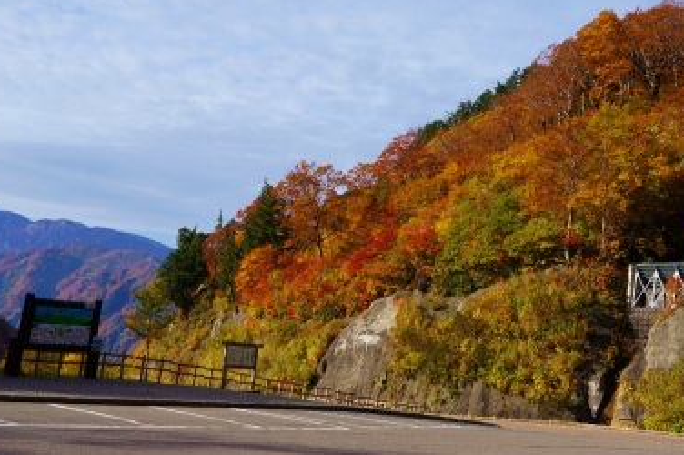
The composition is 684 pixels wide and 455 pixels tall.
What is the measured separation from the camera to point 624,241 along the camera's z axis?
113ft

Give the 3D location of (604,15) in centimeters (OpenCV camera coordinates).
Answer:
(1834, -1480, 4853)

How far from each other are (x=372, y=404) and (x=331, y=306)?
12.5 m

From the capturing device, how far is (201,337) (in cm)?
6576

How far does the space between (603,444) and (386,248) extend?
99.9ft

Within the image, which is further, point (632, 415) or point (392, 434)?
point (632, 415)

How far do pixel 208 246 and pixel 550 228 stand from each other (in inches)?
2009

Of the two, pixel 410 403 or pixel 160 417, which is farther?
pixel 410 403

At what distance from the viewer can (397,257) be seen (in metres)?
45.1

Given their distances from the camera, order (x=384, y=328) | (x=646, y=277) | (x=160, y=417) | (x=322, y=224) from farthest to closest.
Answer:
(x=322, y=224) > (x=384, y=328) > (x=646, y=277) > (x=160, y=417)

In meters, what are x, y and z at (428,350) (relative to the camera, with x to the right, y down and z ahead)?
(4.24, 5.98, 34.89)

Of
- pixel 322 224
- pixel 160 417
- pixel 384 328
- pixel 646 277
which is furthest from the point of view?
pixel 322 224

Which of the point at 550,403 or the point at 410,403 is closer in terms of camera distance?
the point at 550,403

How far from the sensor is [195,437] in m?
11.8

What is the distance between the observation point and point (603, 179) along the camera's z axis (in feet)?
106

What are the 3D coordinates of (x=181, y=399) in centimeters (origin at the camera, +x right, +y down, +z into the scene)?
(-416, 449, 1936)

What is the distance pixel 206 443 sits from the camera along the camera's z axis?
11202mm

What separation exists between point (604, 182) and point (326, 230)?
90.7 feet

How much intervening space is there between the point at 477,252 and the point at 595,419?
1123 cm

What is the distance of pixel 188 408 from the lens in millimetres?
17786

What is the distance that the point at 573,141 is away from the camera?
33.9 meters

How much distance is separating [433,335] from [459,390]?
10.5 feet

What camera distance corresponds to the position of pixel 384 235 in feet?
156
